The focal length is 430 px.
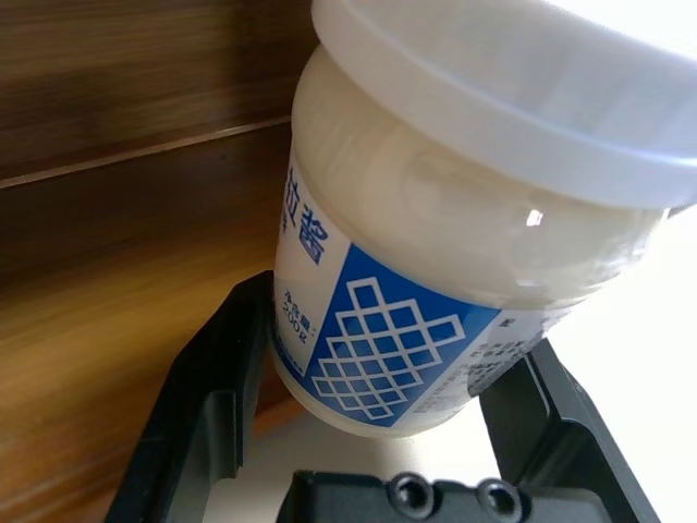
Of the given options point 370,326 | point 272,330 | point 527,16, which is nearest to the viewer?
point 527,16

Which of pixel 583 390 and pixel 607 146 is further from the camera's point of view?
pixel 583 390

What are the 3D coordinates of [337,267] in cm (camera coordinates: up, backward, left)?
(-0.1, -6.2, 0.2)

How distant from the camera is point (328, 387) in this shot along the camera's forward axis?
80mm

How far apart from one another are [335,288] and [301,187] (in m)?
0.016

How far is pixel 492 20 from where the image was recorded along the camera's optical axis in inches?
1.77

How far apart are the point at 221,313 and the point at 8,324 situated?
8.1 centimetres

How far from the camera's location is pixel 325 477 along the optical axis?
0.058 m

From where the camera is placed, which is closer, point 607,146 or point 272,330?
point 607,146

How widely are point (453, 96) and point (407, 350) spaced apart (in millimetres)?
37

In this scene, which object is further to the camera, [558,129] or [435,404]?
[435,404]

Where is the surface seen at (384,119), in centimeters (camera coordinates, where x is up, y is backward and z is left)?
(1.9, -5.7, -0.5)

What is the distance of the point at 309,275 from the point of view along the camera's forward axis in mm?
67

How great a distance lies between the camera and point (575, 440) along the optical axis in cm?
7.0

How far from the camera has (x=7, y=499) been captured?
0.291 feet

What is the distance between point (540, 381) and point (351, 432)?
0.039m

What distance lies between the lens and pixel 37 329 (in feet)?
0.391

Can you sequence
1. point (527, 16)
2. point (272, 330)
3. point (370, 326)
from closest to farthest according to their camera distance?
point (527, 16)
point (370, 326)
point (272, 330)

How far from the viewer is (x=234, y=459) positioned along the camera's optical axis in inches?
3.01

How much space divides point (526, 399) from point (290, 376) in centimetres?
4.6

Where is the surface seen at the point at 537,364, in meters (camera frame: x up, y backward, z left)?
(-0.018, -0.078, -0.034)

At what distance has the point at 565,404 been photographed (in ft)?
0.234
